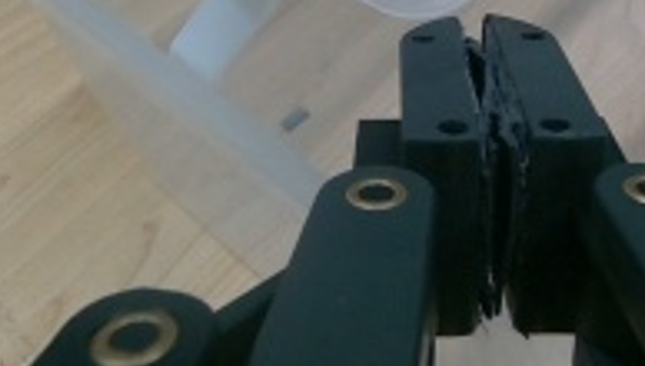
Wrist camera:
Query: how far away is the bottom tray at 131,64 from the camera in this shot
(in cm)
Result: 14.1 centimeters
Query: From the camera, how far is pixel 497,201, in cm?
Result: 9.2 centimeters
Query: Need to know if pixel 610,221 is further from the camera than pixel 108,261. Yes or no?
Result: no
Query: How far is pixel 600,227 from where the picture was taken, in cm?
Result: 7.3 centimeters
